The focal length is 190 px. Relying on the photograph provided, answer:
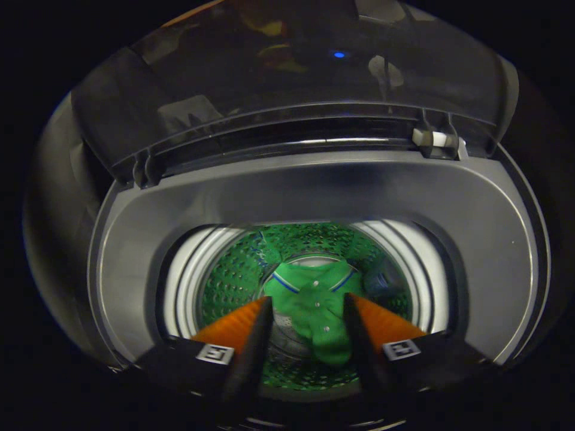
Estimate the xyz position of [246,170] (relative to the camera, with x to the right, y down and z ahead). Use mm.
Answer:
(-29, -36, 129)

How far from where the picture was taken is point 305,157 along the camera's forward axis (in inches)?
4.85

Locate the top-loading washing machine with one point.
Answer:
(456, 240)

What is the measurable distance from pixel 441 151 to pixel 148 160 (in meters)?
0.24

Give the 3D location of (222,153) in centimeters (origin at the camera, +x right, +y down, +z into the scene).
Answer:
(-5.4, -5.8, 14.4)

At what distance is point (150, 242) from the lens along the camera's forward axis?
171 millimetres

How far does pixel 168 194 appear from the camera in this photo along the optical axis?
0.15m

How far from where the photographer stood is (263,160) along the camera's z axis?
0.428 ft

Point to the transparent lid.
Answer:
[290,78]

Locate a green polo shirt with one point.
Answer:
[316, 305]

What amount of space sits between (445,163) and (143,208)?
0.27 m

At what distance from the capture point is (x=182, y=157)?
14.6 cm

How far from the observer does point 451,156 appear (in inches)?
3.61

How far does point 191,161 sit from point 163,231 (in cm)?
9.4

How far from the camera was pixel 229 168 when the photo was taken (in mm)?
135

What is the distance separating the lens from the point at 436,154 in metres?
0.10

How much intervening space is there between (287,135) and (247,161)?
36mm
